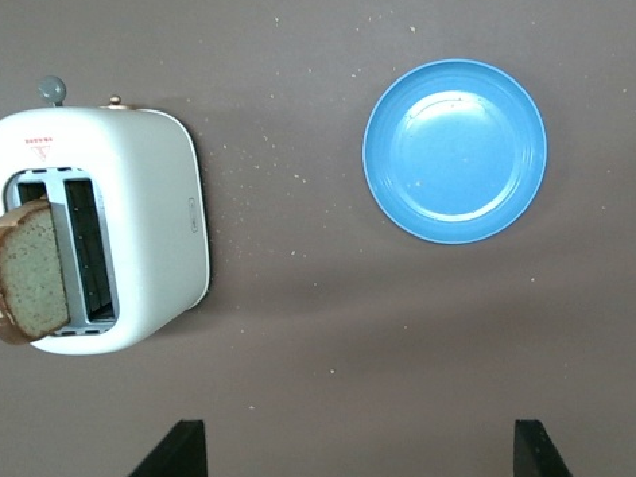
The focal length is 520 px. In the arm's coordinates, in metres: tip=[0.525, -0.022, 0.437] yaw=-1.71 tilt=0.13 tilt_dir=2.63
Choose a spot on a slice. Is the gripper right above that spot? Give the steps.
Slice: pixel (15, 262)
Spot straight below the gripper: (403, 208)
Error right in the image ≈ -0.296 m
Error up in the image ≈ -0.005 m
Image right, in the arm's axes = (cos(yaw), sin(yaw)) = (cos(-1.71), sin(-1.71)) = (-0.139, -0.990)
Image up, in the arm's axes = (-sin(yaw), cos(yaw)) = (0.990, -0.139)
Move = error right · image right + error up · image up = -0.296 · (-0.139, -0.990) + (-0.005) · (0.990, -0.139) = (0.036, 0.294) m
Target = tip + move = (0.525, -0.022) + (0.036, 0.294) = (0.561, 0.272) m
Distance to move = √(0.036² + 0.294²) = 0.296 m
Lined up (within 0.02 m)? 0.296 ≥ 0.02, so no
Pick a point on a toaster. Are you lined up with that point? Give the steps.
Toaster: pixel (113, 167)
Spot straight below the gripper: (403, 208)
Error right in the image ≈ -0.242 m
Error up in the image ≈ 0.062 m
Image right, in the arm's axes = (cos(yaw), sin(yaw)) = (cos(-1.71), sin(-1.71)) = (-0.139, -0.990)
Image up, in the arm's axes = (-sin(yaw), cos(yaw)) = (0.990, -0.139)
Move = error right · image right + error up · image up = -0.242 · (-0.139, -0.990) + 0.062 · (0.990, -0.139) = (0.095, 0.231) m
Target = tip + move = (0.525, -0.022) + (0.095, 0.231) = (0.620, 0.209) m
Distance to move = √(0.095² + 0.231²) = 0.250 m
Lined up (within 0.02 m)? 0.250 ≥ 0.02, so no
